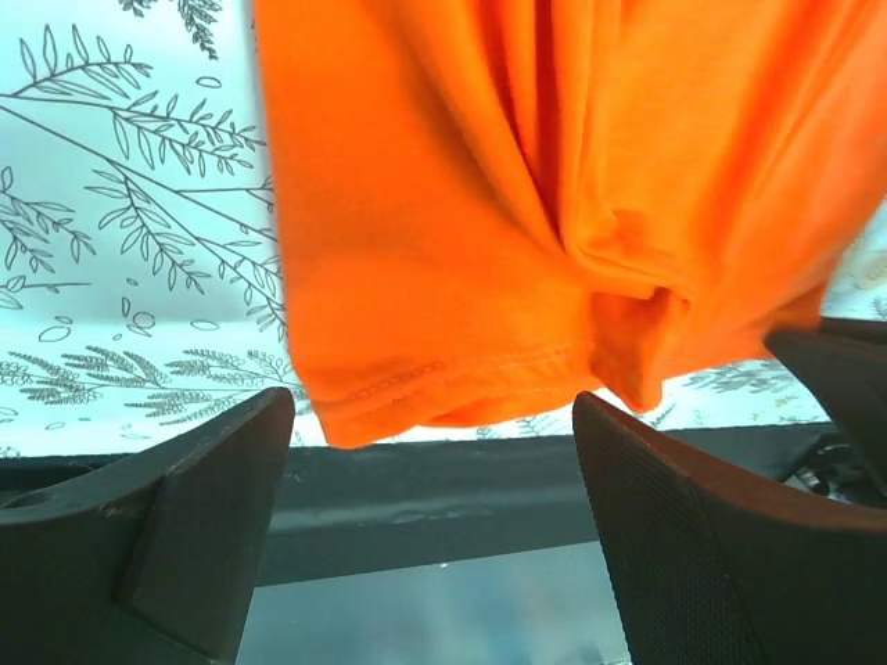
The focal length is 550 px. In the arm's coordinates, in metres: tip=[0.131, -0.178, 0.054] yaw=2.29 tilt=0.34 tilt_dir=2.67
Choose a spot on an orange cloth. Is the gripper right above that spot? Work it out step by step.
Orange cloth: at (546, 200)
Where the gripper would land: (395, 323)
Offset right in the image ≈ 0.038 m
Offset up in the image ≈ 0.046 m
Image right, in the arm's axes = (cos(yaw), sin(yaw)) = (cos(2.29), sin(2.29)) = (-0.659, 0.752)
Image up, in the arm's axes = (-sin(yaw), cos(yaw)) = (-0.752, -0.659)
Move = offset right · image right + offset up · image up = 0.038 · (-0.659, 0.752) + 0.046 · (-0.752, -0.659) = (-0.060, -0.002) m
Goal = tip + move = (0.131, -0.178) + (-0.060, -0.002) = (0.071, -0.180) m
Length of the move = √((-0.060)² + (-0.002)²) = 0.060 m
Lined up (within 0.02 m)? 0.060 ≥ 0.02, so no
